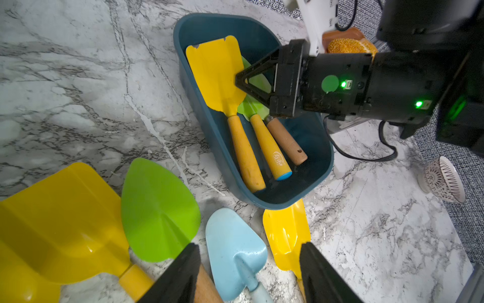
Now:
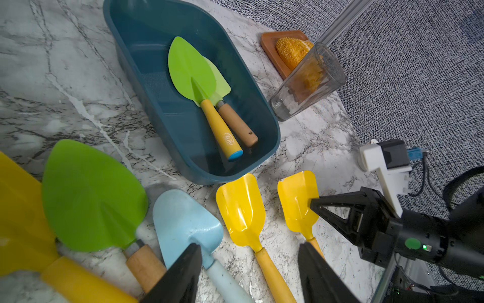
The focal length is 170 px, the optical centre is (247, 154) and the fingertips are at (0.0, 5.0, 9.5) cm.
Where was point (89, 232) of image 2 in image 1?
[153, 244]
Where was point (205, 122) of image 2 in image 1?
[254, 138]
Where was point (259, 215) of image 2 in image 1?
[302, 240]
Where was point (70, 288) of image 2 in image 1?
[137, 292]
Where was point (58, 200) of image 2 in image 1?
[132, 214]
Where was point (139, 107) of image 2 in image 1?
[195, 122]
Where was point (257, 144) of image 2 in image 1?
[306, 163]
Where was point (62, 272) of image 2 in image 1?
[133, 278]
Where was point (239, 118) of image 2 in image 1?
[288, 134]
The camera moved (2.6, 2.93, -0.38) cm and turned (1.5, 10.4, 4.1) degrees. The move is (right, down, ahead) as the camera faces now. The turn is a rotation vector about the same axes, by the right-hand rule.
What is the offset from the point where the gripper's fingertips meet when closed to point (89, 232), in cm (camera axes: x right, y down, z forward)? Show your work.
Same point in image 1: (153, 244)
Lens distortion: small
Without the rotation = (153, 244) rotated by (-1.5, -10.4, -4.1) degrees = (114, 271)
Parallax in y = 271 - 232 = 39 px
Pixels from centre = 271 - 154 = 117 px
Depth = (focal length × move down - pixels from centre × move ahead) / parallax = (170 × 2.93 - 117 × (-0.38)) / 39 = (498.1 - (-44.46)) / 39 = 542.56 / 39 = 13.9 cm
Right of the camera ≈ -13.0 cm
Down from the camera ≈ 6.0 cm
From the fingertips = (right, down, depth) - fingertips = (-13.0, 6.0, 13.9) - (0.0, 5.0, 9.5) = (-13.0, 1.0, 4.4) cm
Is that point where the fingertips would close? no
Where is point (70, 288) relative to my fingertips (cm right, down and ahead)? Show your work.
Same point in image 1: (137, 292)
Lens distortion: small
Without the rotation = (137, 292) rotated by (-1.5, -10.4, -4.1) degrees = (96, 331)
Parallax in y = 331 - 288 = 43 px
Pixels from centre = 331 - 154 = 177 px
Depth = (focal length × move down - pixels from centre × move ahead) / parallax = (170 × 2.93 - 177 × (-0.38)) / 43 = (498.1 - (-67.26)) / 43 = 565.36 / 43 = 13.1 cm
Right of the camera ≈ -13.7 cm
Down from the camera ≈ 9.7 cm
From the fingertips = (right, down, depth) - fingertips = (-13.7, 9.7, 13.1) - (0.0, 5.0, 9.5) = (-13.7, 4.7, 3.6) cm
Is that point where the fingertips would close? no
